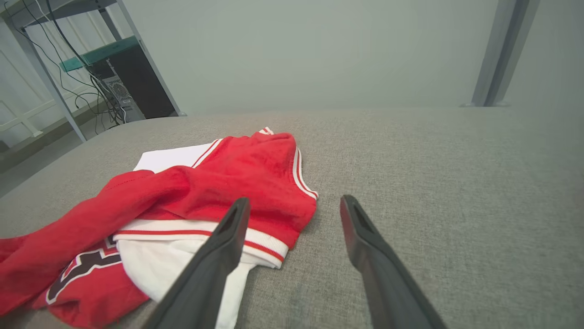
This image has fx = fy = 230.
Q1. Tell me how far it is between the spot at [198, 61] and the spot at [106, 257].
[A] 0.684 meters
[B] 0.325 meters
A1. [A] 0.684 meters

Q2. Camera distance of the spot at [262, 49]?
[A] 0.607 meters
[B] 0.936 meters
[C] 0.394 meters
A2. [A] 0.607 meters

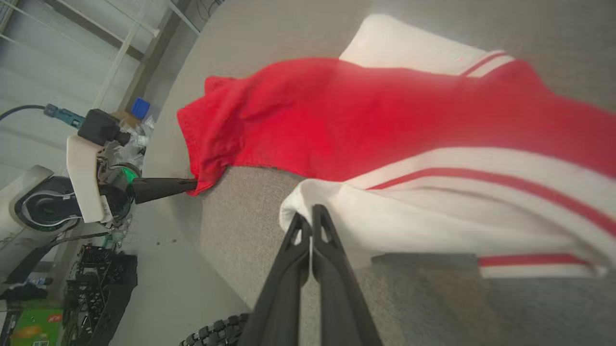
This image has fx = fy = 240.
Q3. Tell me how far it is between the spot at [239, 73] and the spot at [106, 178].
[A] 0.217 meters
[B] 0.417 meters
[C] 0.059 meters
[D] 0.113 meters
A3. [A] 0.217 meters

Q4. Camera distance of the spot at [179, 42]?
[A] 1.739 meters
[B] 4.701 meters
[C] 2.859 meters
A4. [A] 1.739 meters

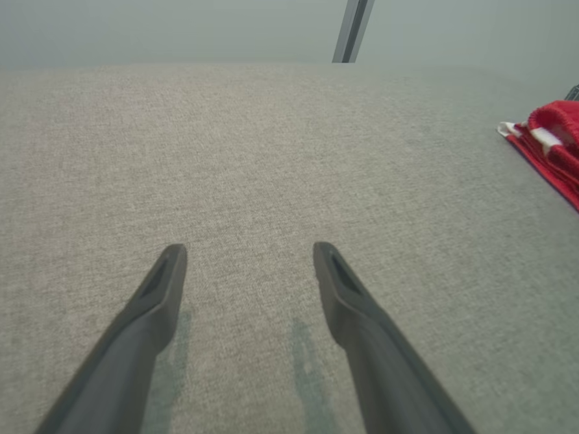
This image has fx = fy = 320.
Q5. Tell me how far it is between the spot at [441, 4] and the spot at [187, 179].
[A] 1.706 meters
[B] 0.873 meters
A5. [B] 0.873 meters

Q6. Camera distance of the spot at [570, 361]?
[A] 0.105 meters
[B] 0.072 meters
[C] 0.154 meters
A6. [C] 0.154 meters

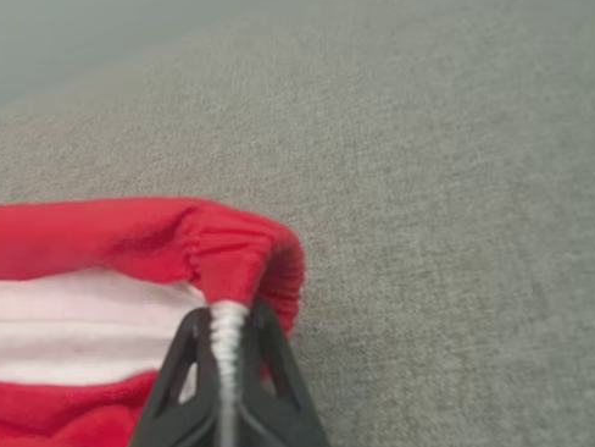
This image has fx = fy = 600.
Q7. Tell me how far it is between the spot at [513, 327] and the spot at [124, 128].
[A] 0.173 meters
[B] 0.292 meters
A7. [A] 0.173 meters

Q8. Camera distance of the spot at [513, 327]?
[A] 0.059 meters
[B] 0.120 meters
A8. [B] 0.120 meters

